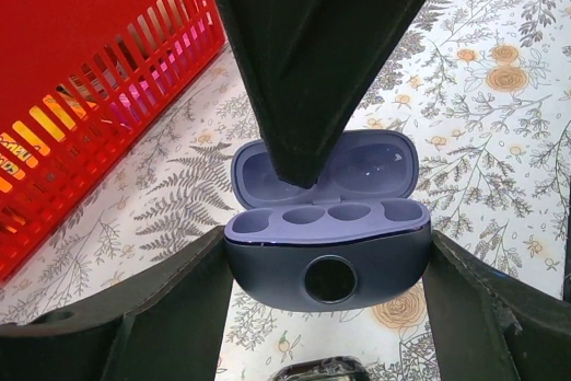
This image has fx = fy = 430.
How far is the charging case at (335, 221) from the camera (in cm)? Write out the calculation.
Actual span ≈ 6.2 cm
Endpoints: (224, 232), (429, 212)
Span in the image = √((429 - 224)² + (232 - 212)²) = 206 px
Depth = focal length × actual span / span in the image = 430 × 6.2 / 206 = 12.9 cm
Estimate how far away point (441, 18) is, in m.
0.517
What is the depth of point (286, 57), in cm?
11.9
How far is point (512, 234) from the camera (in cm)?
32.9
